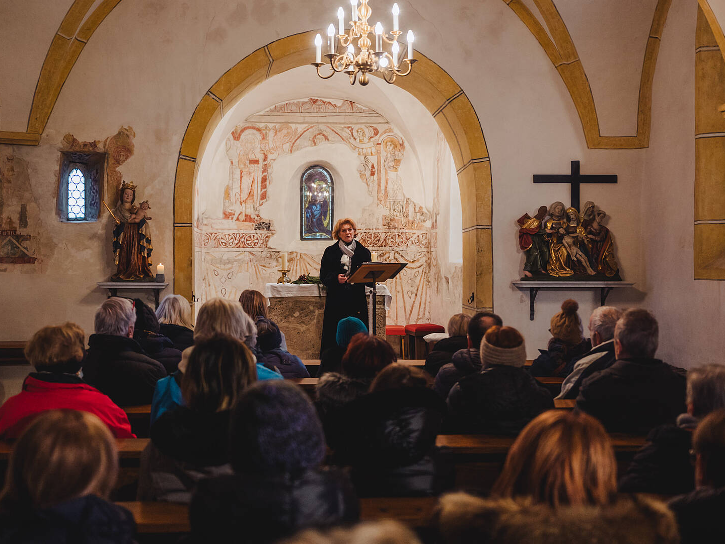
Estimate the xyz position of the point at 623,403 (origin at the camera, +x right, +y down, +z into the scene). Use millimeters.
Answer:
(1151, 582, 3218)

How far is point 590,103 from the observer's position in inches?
304

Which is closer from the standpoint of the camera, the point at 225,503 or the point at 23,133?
the point at 225,503

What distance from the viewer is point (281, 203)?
552 inches

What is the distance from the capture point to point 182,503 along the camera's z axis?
264 centimetres

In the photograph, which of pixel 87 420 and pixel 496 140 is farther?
pixel 496 140

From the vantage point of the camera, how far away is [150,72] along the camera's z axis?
24.7 ft

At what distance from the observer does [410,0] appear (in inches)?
305

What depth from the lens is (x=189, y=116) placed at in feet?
24.9

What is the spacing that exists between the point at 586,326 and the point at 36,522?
7.07 meters

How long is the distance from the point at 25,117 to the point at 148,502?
5.88 meters

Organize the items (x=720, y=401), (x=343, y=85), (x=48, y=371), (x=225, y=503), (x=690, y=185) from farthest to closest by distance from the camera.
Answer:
(x=343, y=85) → (x=690, y=185) → (x=48, y=371) → (x=720, y=401) → (x=225, y=503)

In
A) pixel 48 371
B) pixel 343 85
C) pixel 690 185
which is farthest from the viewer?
pixel 343 85

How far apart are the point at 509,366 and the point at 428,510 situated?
97 cm

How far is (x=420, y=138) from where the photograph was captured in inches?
524

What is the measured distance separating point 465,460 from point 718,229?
4707 millimetres

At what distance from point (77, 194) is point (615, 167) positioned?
18.6 ft

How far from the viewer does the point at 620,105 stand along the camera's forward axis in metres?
7.72

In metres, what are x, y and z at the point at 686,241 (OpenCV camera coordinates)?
(3.10, -0.29, 6.97)

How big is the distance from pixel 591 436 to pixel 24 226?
701cm

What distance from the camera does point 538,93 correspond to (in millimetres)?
7790

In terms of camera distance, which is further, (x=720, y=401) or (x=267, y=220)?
(x=267, y=220)

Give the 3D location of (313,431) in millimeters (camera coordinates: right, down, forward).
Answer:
(-119, 389, 1769)
